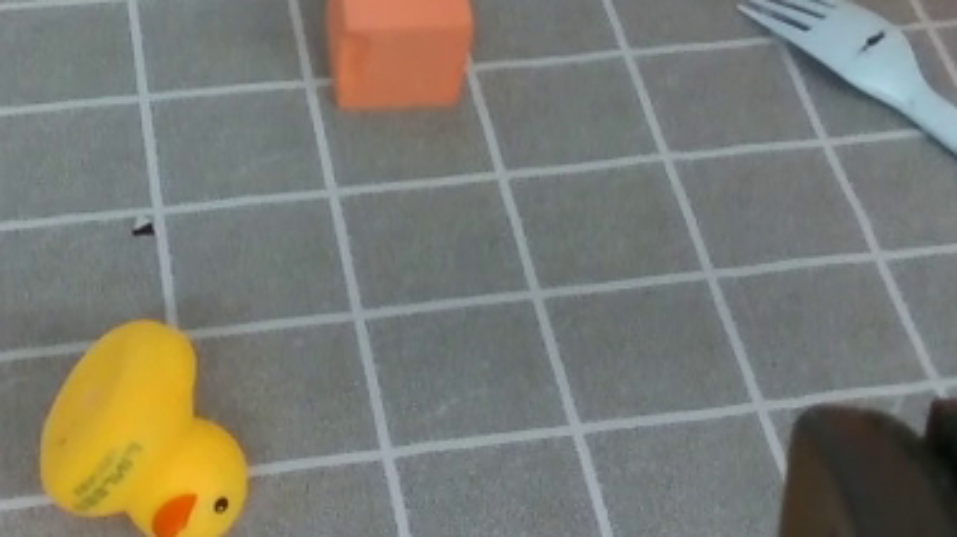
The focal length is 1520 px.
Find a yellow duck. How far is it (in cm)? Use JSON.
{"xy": [130, 447], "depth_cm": 34.2}
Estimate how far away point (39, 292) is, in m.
0.409
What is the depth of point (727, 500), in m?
0.384
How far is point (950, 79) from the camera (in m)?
0.472
